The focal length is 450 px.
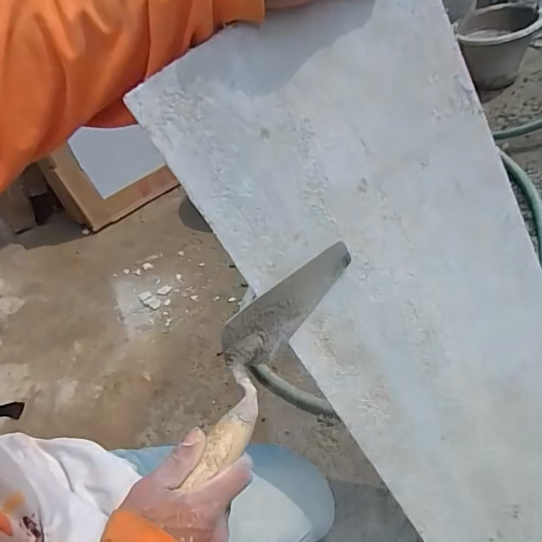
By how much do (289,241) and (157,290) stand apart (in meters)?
0.747

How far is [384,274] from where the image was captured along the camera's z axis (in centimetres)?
42.3

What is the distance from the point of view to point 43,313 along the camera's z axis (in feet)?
3.687

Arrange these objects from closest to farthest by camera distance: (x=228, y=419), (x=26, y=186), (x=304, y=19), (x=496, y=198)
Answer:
(x=228, y=419)
(x=304, y=19)
(x=496, y=198)
(x=26, y=186)

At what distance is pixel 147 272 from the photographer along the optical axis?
115.8 cm

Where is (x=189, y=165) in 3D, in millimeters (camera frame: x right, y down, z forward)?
(-65, -80, 390)

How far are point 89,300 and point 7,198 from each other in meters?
0.457

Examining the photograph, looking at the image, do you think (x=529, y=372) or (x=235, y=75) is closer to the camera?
(x=235, y=75)

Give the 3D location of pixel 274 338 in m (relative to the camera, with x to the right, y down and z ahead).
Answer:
(0.004, 0.067, 0.409)

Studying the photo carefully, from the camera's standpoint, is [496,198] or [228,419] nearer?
[228,419]

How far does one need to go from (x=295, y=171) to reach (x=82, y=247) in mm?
1043

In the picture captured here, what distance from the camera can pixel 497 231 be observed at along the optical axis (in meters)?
0.432

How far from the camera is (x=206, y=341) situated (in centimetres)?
93.9

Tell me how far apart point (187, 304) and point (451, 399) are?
2.303 feet

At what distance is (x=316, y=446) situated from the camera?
712 millimetres

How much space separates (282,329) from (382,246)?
4.76 inches

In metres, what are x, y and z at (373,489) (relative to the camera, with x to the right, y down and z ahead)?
(0.161, 0.343, 0.639)

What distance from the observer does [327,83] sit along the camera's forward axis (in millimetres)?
390

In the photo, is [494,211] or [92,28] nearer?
[92,28]

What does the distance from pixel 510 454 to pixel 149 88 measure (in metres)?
0.517

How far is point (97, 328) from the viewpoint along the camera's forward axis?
1036mm

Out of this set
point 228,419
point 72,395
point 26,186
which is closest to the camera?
point 228,419

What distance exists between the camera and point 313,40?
1.251 feet
